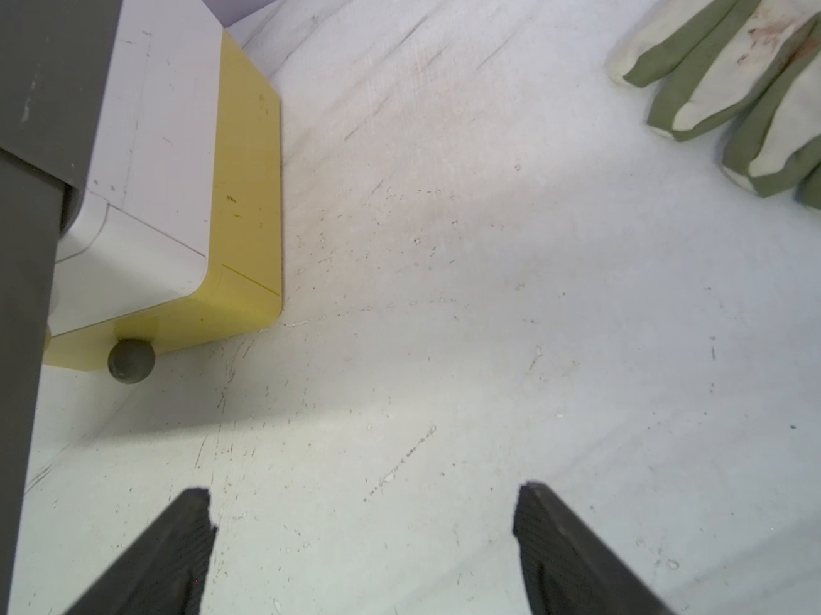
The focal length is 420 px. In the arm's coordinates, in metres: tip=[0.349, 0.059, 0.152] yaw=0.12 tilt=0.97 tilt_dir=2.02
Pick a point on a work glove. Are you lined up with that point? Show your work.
Work glove: pixel (808, 96)
Where the gripper would land if lowered straight down: (479, 491)
Error right in the image ≈ 0.169 m
Error up in the image ≈ 0.156 m
Image right, in the arm's axes = (cos(yaw), sin(yaw)) = (cos(0.12), sin(0.12)) = (0.993, 0.120)
Image up, in the arm's axes = (-sin(yaw), cos(yaw)) = (-0.120, 0.993)
Move = error right × image right + error up × image up = 0.169 × (0.993, 0.120) + 0.156 × (-0.120, 0.993) = (0.149, 0.175) m
Target = tip + move = (0.349, 0.059) + (0.149, 0.175) = (0.498, 0.234) m
Length of the move = √(0.149² + 0.175²) = 0.230 m
Lined up (within 0.02 m)? 0.230 ≥ 0.02, so no
